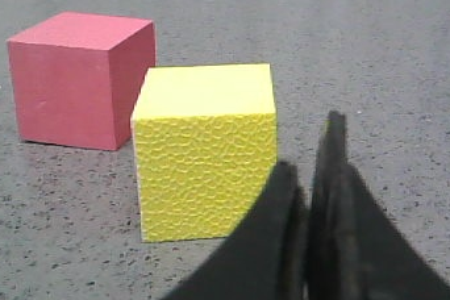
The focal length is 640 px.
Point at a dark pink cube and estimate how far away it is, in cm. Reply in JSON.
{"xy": [78, 65], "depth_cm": 35.3}
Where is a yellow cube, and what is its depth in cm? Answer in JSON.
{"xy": [204, 119], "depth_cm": 26.9}
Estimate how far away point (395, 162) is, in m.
0.36
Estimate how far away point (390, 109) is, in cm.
42.5
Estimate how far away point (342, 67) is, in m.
0.50
